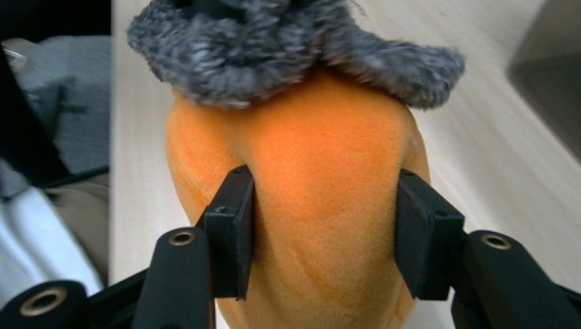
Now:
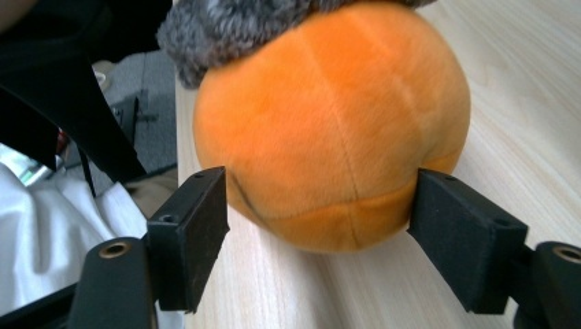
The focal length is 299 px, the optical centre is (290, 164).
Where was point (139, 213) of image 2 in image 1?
[62, 224]
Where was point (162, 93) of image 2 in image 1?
[93, 83]
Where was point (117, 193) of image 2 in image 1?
[33, 200]
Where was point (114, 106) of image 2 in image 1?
[31, 91]
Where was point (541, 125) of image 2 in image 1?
[456, 158]
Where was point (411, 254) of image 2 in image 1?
hidden
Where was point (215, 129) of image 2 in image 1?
moved
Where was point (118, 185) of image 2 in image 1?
[34, 190]
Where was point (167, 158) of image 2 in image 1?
[98, 156]
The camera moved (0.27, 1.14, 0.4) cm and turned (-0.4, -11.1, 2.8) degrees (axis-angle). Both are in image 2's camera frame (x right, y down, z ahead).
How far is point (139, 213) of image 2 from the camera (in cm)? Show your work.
Match in image 1: (62, 224)
Lens distortion: small
Corrected for the turn = (62, 224) rotated by (0.4, 11.1, -2.8) degrees = (146, 224)
Parallax in y = 224 - 213 = 11 px
Pixels from centre = 224 - 164 = 60 px
Depth = (focal length * move down - pixels from centre * move ahead) / parallax = (299 * 1.14 - 60 * 0.4) / 11 = (340.86 - 24) / 11 = 316.86 / 11 = 28.8 cm
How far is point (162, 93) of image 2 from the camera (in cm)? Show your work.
Match in image 1: (93, 83)
Lens distortion: small
Corrected for the turn = (93, 83) rotated by (0.4, 11.1, -2.8) degrees = (164, 96)
Parallax in y = 96 - 93 = 3 px, too small to triangulate
Estimated depth: about 141.1 cm
